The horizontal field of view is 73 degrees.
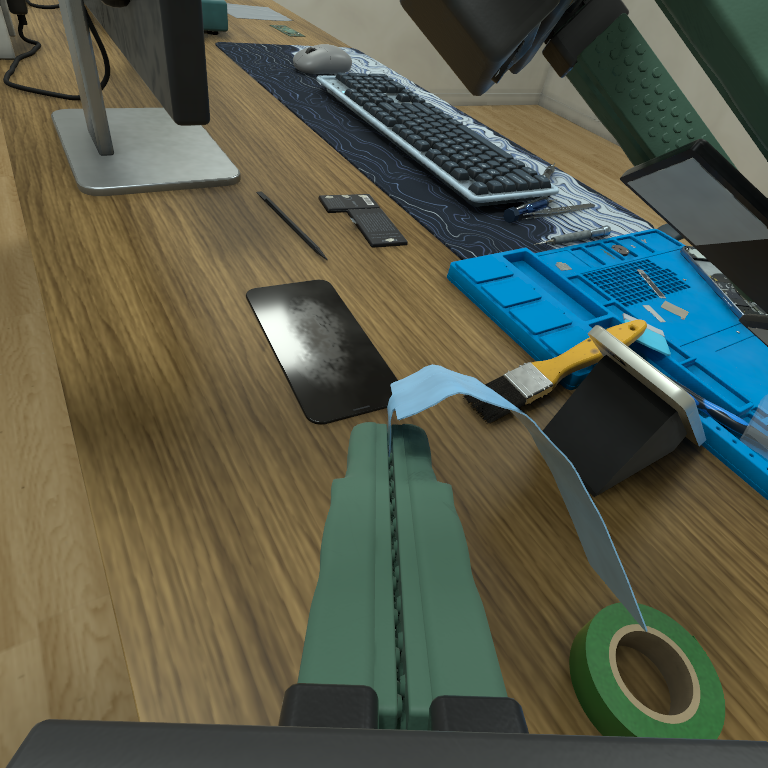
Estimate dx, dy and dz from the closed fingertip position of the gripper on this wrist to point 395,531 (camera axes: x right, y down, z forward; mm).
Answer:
(1, 13, -51)

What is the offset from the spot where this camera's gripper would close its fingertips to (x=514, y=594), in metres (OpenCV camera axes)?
(0.067, 0.089, 0.102)

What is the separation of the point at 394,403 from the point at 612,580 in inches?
3.33

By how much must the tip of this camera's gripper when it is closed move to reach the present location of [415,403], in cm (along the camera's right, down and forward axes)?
(0.7, -1.5, -2.6)

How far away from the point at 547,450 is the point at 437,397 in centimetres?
4.6

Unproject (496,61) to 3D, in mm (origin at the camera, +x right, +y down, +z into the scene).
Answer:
(27, -78, 126)

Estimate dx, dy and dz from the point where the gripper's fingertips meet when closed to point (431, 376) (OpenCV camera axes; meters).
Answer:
(0.014, -0.023, -0.002)

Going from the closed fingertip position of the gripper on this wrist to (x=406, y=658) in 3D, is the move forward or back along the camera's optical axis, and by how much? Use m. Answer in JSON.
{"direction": "back", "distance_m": 0.089}

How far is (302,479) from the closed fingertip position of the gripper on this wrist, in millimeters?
146

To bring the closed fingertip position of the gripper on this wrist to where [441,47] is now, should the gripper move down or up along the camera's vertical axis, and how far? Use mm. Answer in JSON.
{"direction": "up", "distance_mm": 114}

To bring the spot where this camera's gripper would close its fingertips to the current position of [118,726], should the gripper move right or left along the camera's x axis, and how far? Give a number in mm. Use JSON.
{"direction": "left", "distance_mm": 29}

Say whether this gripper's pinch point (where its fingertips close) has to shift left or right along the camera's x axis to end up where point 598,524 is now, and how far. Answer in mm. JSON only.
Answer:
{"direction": "right", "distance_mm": 58}

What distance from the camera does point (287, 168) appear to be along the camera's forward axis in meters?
0.609

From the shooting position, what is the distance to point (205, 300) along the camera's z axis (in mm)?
406

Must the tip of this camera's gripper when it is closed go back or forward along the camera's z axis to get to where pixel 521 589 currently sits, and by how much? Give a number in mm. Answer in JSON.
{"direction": "forward", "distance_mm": 105}

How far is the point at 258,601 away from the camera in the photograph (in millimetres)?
247

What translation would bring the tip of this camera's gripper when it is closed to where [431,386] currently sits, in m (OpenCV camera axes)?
(0.013, -0.020, -0.016)

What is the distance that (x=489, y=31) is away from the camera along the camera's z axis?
12.2cm

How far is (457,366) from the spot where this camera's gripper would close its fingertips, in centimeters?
23.7
